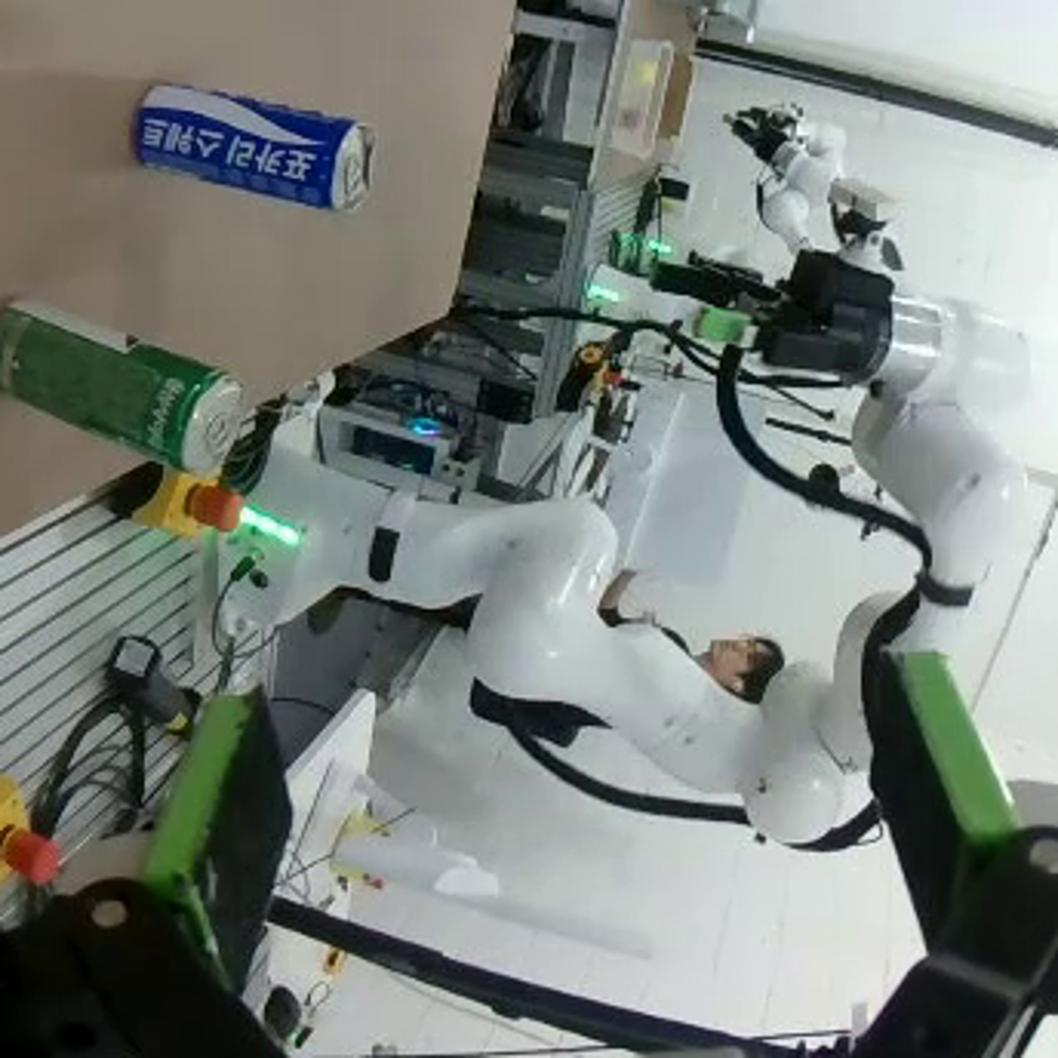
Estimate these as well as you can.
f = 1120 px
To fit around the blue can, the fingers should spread 47 mm.
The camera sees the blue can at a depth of 581 mm.
